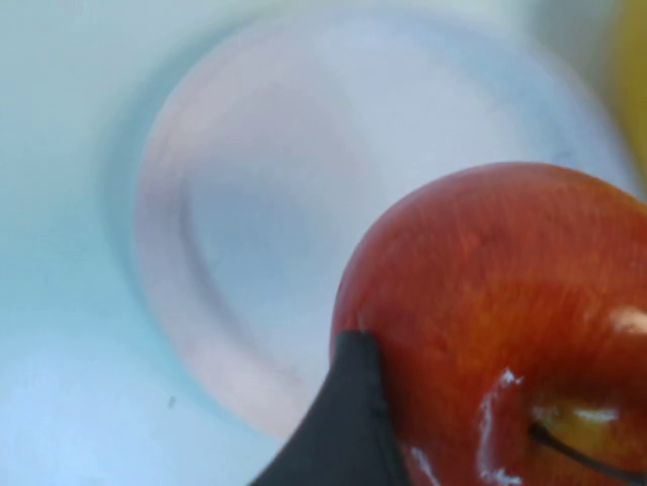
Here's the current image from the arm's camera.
Prompt: Give the depth of the apple @ (476, 303) relative to the camera. Use meters.
Response: ~0.100 meters

Prompt: Find how much deeper the pink plate @ (234, 234) is than the surface at (626, 447) in this image. Use meters.
Response: ~0.149 meters

Prompt: Can you tell how far the surface at (70, 119) is from the camera? Use meters.
Response: ~0.253 meters

Prompt: Is it the surface at (88, 424) or the surface at (578, 371) that's closer to the camera?
Response: The surface at (578, 371)

Prompt: The surface at (481, 392) and the surface at (490, 119): which of them is farther from the lens?
Response: The surface at (490, 119)

Prompt: Depth estimate for the surface at (102, 377), please. Use meters.
Response: ~0.283 meters

Prompt: How far apart, point to point, are the apple @ (476, 303) and the surface at (88, 424)? Use meters.
Response: ~0.245 meters

